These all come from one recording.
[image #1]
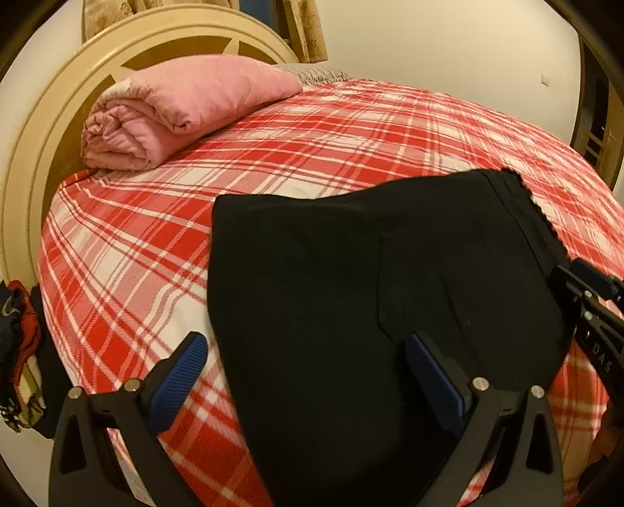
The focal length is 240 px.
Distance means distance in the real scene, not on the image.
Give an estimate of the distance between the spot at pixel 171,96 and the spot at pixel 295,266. 386 mm
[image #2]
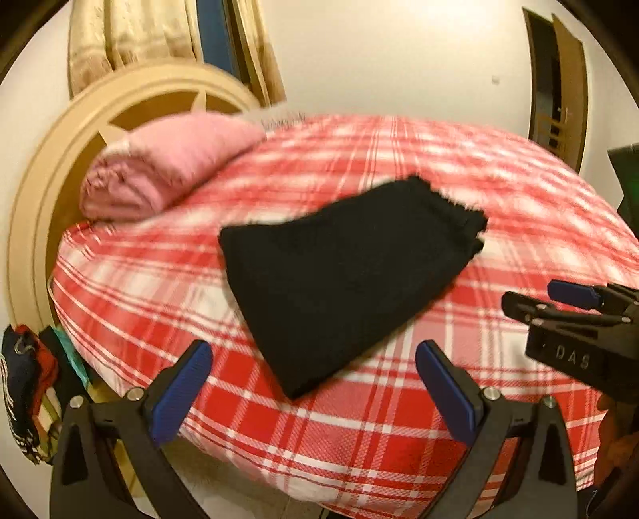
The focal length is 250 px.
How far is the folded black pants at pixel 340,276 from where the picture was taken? 236 mm
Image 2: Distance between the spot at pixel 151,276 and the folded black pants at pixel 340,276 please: 290 mm
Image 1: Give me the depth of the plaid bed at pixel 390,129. 365 mm
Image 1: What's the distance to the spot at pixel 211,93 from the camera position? 335 mm
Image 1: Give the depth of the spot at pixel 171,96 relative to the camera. 278 mm
